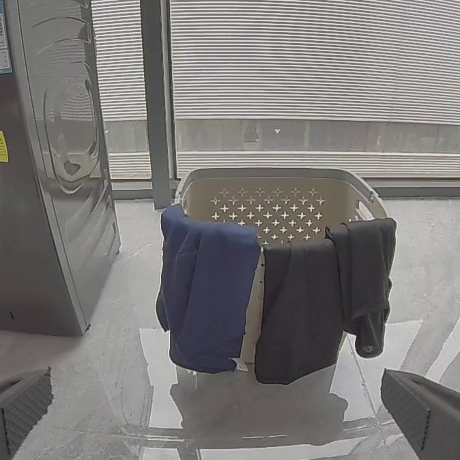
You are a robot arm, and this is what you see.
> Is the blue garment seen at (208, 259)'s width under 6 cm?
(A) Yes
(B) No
B
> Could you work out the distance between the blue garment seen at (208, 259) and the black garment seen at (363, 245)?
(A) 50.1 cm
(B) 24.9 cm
B
